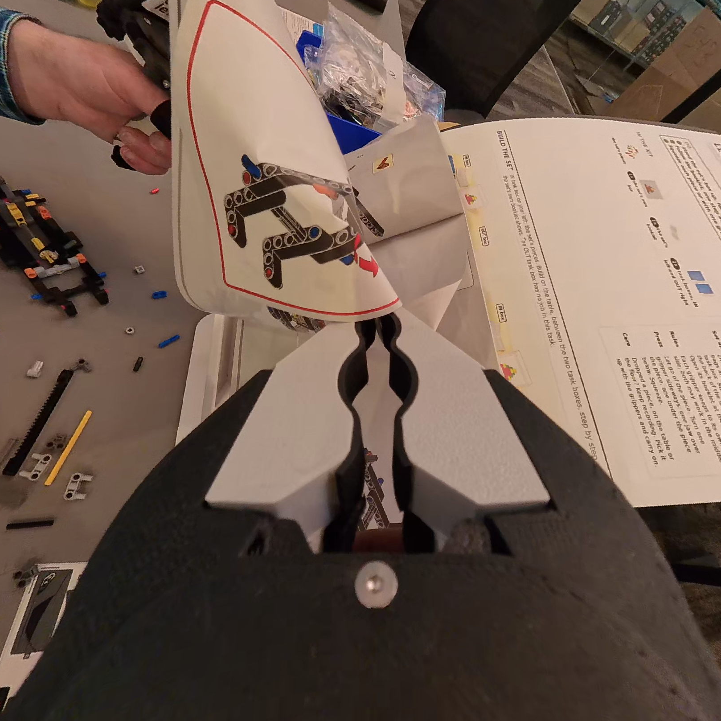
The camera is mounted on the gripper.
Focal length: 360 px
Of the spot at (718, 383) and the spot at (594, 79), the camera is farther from the spot at (594, 79).
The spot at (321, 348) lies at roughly 103 millimetres from the camera.
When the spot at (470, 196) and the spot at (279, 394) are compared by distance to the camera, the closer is the spot at (279, 394).
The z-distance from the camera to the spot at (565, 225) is 231 millimetres.
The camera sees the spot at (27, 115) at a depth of 327 millimetres.
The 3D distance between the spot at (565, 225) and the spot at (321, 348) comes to 216 millimetres.
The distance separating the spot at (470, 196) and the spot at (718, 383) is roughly 187 millimetres.
